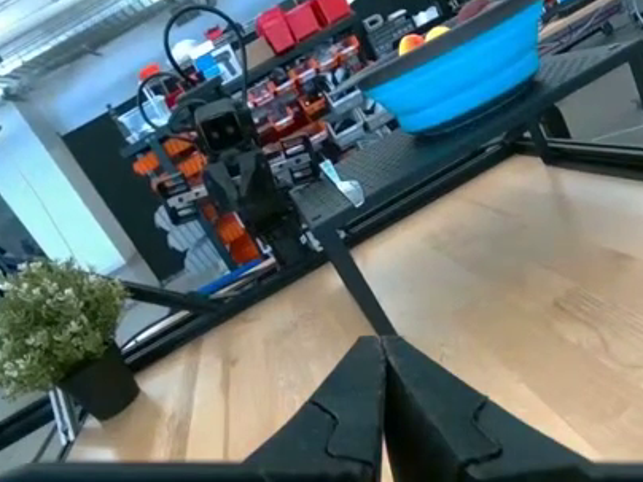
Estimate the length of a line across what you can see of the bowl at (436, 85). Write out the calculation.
Actual size ≈ 14.6 cm
Edges: (390, 110), (539, 27)
Size in pixels = √((539 - 390)² + (110 - 27)²) = 171 px
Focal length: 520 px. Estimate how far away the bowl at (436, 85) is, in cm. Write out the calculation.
Distance = focal length · actual size / size in pixels = 520 · 14.6 / 171 = 44.4 cm
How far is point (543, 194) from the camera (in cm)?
59.4
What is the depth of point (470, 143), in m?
0.426
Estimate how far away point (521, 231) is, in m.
0.544
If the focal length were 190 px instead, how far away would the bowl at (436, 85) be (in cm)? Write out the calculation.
Distance = focal length · actual size / size in pixels = 190 · 14.6 / 171 = 16.2 cm
